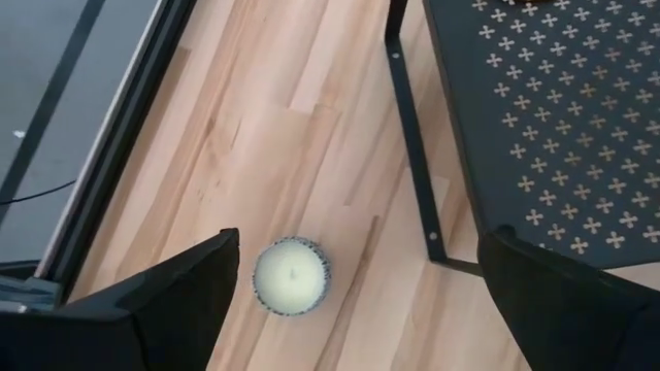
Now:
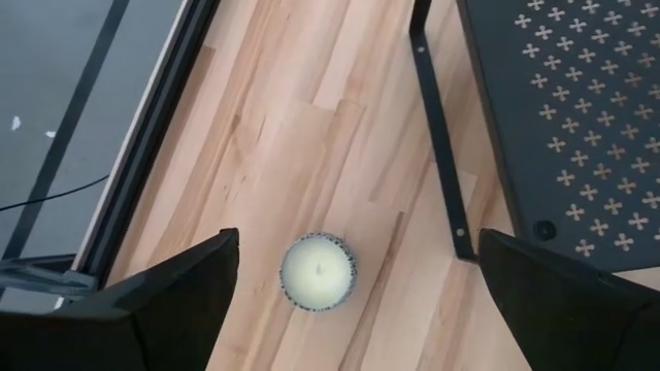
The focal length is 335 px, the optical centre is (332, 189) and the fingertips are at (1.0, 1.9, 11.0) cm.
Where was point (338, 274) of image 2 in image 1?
[311, 279]
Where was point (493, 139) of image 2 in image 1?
[459, 147]
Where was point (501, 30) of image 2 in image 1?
[467, 40]
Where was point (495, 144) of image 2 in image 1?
[461, 152]
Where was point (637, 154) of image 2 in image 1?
[591, 161]
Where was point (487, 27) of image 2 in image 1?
[453, 37]
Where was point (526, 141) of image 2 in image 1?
[490, 148]
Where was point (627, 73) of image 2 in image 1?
[583, 84]
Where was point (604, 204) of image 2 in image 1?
[561, 209]
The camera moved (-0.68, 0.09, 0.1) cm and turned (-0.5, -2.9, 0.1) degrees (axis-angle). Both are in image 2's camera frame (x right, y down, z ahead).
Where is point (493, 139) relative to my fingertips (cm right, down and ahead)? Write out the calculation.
Match in image 1: (459, 147)
Lens distortion: small
Corrected for the turn = (459, 147) rotated by (0.5, 2.9, -0.1) degrees = (479, 143)
Disparity in x = 479 - 493 = -14 px
Pixels from centre = 479 - 332 = 147 px
Depth = (focal length * move right - pixels from centre * move ahead) / disparity = (335 * (-0.68) - 147 * 0.1) / (-14) = (-227.8 - 14.7) / (-14) = -242.5 / (-14) = 17.3 cm
Right of the camera = (x - centre x) * depth / focal length = (493 - 332) * 17.3 / 335 = 8.3 cm
Down from the camera = (y - centre y) * depth / focal length = (139 - 189) * 17.3 / 335 = -2.6 cm
Offset = (right, down, depth) - fingertips = (8.3, -2.6, 17.3) - (1.0, 1.9, 11.0) = (7.3, -4.5, 6.3) cm
If I closed now, would that point be between the fingertips? no
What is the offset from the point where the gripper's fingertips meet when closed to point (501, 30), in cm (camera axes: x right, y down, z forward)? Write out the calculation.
Match in image 1: (467, 40)
Lens distortion: small
Corrected for the turn = (467, 40) rotated by (0.5, 2.9, -0.1) degrees = (487, 33)
Disparity in x = 487 - 501 = -14 px
Pixels from centre = 487 - 332 = 155 px
Depth = (focal length * move right - pixels from centre * move ahead) / disparity = (335 * (-0.68) - 155 * 0.1) / (-14) = (-227.8 - 15.5) / (-14) = -243.3 / (-14) = 17.4 cm
Right of the camera: about 8.9 cm
Down from the camera: about -8.4 cm
Offset = (right, down, depth) - fingertips = (8.9, -8.4, 17.4) - (1.0, 1.9, 11.0) = (7.9, -10.3, 6.4) cm
If I closed now, would that point be between the fingertips? no
